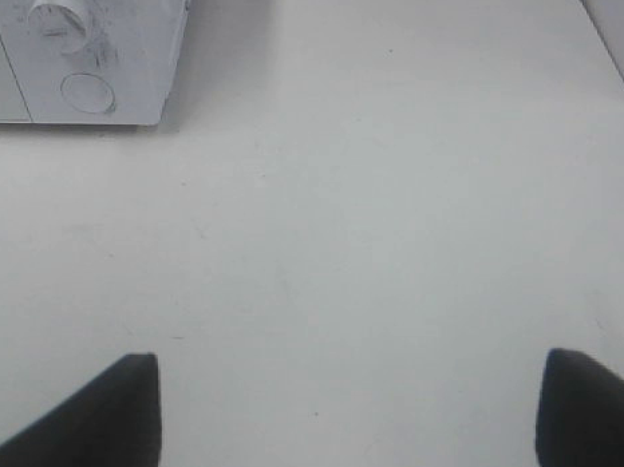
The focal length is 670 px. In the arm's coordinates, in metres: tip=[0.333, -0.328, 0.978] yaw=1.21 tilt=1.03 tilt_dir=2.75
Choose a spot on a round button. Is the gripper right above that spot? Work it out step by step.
Round button: at (87, 91)
Spot straight below the gripper: below the image
Gap right in the image ~ -0.169 m
Gap up in the image ~ 0.322 m
Image right, in the arm's axes = (cos(yaw), sin(yaw)) = (cos(1.21), sin(1.21)) = (0.353, 0.936)
Image up, in the arm's axes = (-sin(yaw), cos(yaw)) = (-0.936, 0.353)
Move = gap right * image right + gap up * image up = -0.169 * (0.353, 0.936) + 0.322 * (-0.936, 0.353) = (-0.361, -0.045) m
New position = tip + move = (0.333, -0.328) + (-0.361, -0.045) = (-0.028, -0.373) m
Distance to move = sqrt((-0.361)**2 + (-0.045)**2) = 0.364 m
Lined up (within 0.02 m)? 0.364 >= 0.02, so no
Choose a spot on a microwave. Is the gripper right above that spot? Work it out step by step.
Microwave: at (54, 27)
Spot straight below the gripper: below the image
Gap right in the image ~ -0.172 m
Gap up in the image ~ 0.309 m
Image right, in the arm's axes = (cos(yaw), sin(yaw)) = (cos(1.21), sin(1.21)) = (0.353, 0.936)
Image up, in the arm's axes = (-sin(yaw), cos(yaw)) = (-0.936, 0.353)
Move = gap right * image right + gap up * image up = -0.172 * (0.353, 0.936) + 0.309 * (-0.936, 0.353) = (-0.350, -0.052) m
New position = tip + move = (0.333, -0.328) + (-0.350, -0.052) = (-0.017, -0.380) m
Distance to move = sqrt((-0.350)**2 + (-0.052)**2) = 0.354 m
Lined up (within 0.02 m)? 0.354 >= 0.02, so no
